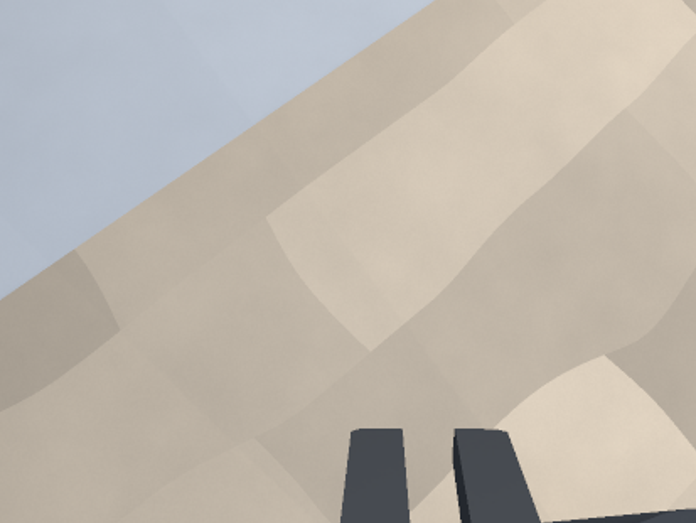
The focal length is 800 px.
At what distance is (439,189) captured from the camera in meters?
0.279

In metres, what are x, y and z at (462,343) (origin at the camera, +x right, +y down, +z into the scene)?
(0.038, 0.027, 0.266)

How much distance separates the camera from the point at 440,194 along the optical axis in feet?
0.914

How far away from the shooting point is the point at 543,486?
0.258 metres

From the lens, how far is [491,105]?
289 millimetres

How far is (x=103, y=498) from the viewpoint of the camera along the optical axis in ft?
0.792

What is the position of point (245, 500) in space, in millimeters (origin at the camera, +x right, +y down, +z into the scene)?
(-32, 73, 246)

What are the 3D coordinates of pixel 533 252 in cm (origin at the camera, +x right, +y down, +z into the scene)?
(6.5, -0.3, 27.7)

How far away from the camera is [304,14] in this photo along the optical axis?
29.0cm

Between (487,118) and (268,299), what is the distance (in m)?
0.103

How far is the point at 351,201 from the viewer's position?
27.4cm

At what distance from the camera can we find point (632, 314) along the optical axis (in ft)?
0.905

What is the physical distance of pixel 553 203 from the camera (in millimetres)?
283
